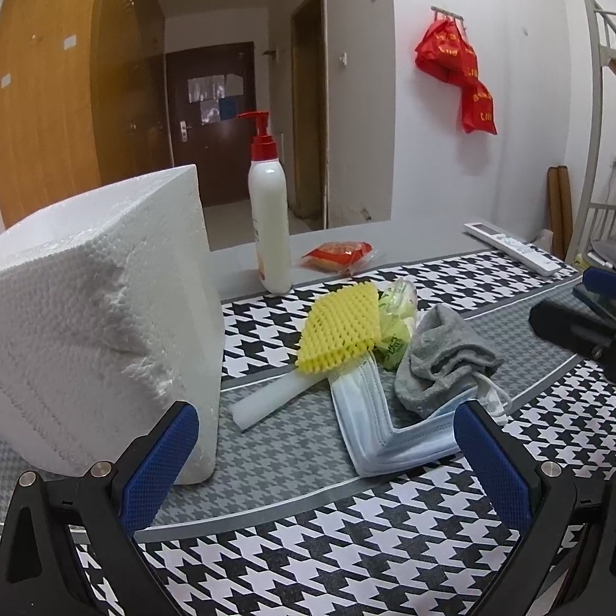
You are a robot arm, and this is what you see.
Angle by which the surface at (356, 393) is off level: 34 deg
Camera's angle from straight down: 55 deg
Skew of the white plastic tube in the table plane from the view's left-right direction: 37 deg
